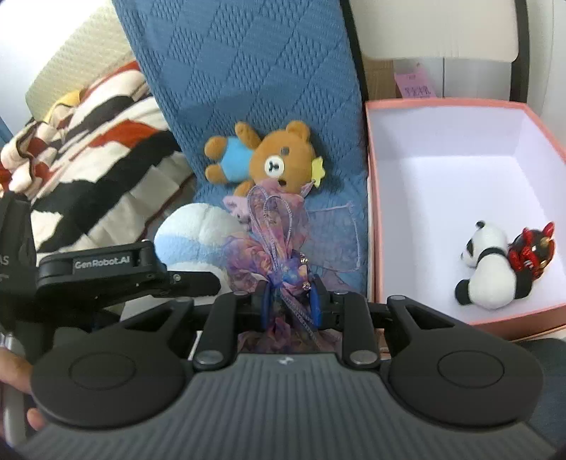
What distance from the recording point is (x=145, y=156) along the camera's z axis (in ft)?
1.502

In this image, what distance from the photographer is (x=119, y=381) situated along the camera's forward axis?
40 millimetres

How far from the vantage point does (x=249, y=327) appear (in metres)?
0.088

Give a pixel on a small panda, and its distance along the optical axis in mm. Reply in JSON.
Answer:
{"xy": [491, 268], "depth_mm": 200}

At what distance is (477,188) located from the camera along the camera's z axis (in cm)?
33.2

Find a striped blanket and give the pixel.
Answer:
[87, 142]

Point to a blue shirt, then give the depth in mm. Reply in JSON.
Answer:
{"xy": [236, 161], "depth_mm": 445}

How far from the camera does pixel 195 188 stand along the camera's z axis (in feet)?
1.819

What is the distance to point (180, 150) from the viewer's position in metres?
0.518

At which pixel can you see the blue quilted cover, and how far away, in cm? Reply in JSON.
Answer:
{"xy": [248, 70], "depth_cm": 34.3}

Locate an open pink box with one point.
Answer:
(375,199)

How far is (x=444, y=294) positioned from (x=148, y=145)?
0.573m

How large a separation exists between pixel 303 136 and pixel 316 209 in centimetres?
11.6

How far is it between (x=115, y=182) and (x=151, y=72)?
21.4 centimetres

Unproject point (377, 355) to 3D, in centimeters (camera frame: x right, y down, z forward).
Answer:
(2.3, 3.4, 5.5)

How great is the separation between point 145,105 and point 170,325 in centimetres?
63.8

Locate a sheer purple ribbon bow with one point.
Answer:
[275,241]

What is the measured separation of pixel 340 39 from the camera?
0.271 m

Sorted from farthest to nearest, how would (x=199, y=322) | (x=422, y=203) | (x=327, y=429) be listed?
1. (x=422, y=203)
2. (x=199, y=322)
3. (x=327, y=429)

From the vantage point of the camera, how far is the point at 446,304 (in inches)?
10.12

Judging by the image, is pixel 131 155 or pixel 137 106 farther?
pixel 137 106

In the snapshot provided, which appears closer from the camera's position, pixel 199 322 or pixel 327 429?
pixel 327 429

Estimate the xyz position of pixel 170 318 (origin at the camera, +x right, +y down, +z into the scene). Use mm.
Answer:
(-36, 32, 73)
